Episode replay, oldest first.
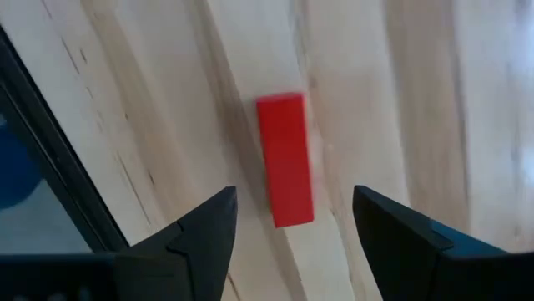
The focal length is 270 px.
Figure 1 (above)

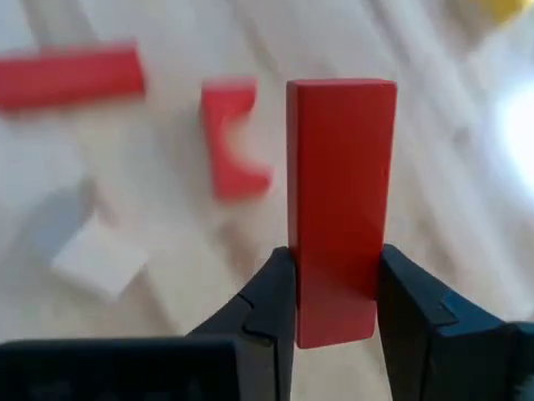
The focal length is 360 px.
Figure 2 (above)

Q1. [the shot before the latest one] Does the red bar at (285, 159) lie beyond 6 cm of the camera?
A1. Yes.

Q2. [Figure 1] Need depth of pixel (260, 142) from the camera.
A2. Approx. 15.9 cm.

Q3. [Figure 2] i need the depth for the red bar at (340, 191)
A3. Approx. 8.7 cm.

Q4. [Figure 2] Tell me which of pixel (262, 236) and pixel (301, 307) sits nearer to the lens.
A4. Pixel (301, 307).

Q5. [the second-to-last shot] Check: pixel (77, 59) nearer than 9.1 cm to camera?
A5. No.

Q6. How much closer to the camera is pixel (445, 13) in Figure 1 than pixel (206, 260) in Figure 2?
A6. 6.0 cm.

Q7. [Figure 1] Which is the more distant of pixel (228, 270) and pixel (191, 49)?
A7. Pixel (228, 270).

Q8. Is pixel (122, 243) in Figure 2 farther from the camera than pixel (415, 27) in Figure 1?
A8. Yes.

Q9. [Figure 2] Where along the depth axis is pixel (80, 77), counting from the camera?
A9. Approx. 19.9 cm.

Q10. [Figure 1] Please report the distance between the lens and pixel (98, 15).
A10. Approx. 12.9 cm.

